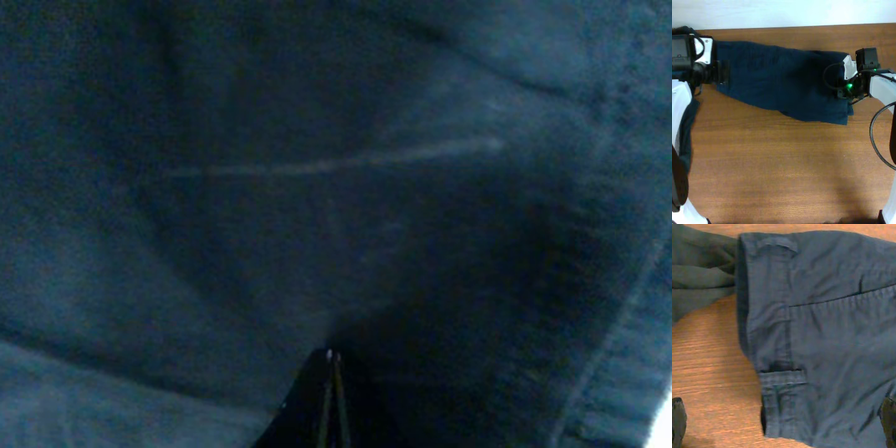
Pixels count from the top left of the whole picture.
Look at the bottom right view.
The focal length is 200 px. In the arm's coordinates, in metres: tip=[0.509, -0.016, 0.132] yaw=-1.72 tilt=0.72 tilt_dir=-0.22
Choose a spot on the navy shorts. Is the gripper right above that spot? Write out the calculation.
Navy shorts: pixel (865, 330)
Spot straight below the gripper: (777, 399)
Error right in the picture ~ 0.092 m
Error up in the picture ~ 0.069 m
Picture right, in the arm's axes = (cos(yaw), sin(yaw)) = (cos(-1.72), sin(-1.72)) = (-0.149, -0.989)
Picture up, in the arm's axes = (-sin(yaw), cos(yaw)) = (0.989, -0.149)
Move = error right * picture right + error up * picture up = 0.092 * (-0.149, -0.989) + 0.069 * (0.989, -0.149) = (0.055, -0.101) m
New position = tip + move = (0.509, -0.016) + (0.055, -0.101) = (0.564, -0.117) m
Length of the move = sqrt(0.055**2 + (-0.101)**2) = 0.115 m
Lined up (within 0.02 m)? 0.115 >= 0.02, so no
